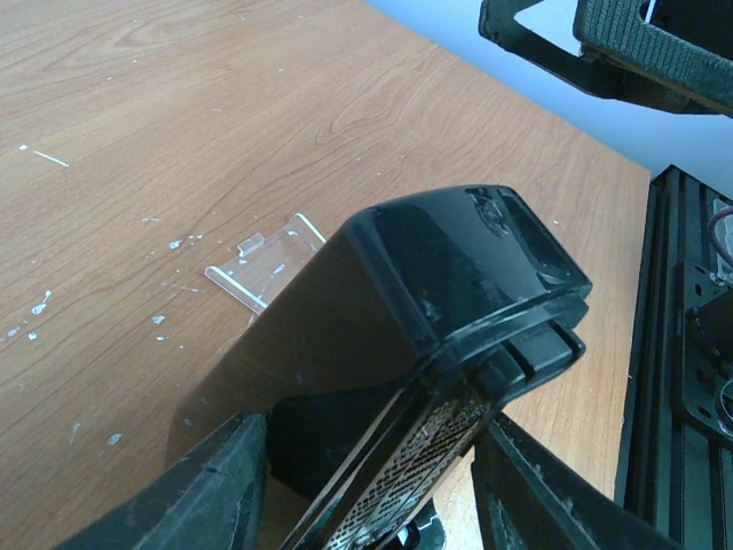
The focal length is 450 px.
please estimate depth for the point at x=278, y=371
Measure in cm.
=> 9.0 centimetres.
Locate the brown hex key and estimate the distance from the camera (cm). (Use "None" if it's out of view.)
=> None
Determine whether the point at x=397, y=509 is positioned at a distance of less than 30 centimetres from the camera. Reply YES or NO.
=> YES.
How far is the point at x=218, y=245 away from the black metronome at pixel x=434, y=298? Measure in cm. (Use "None" if it's out of view.)
=> 26.1 centimetres.
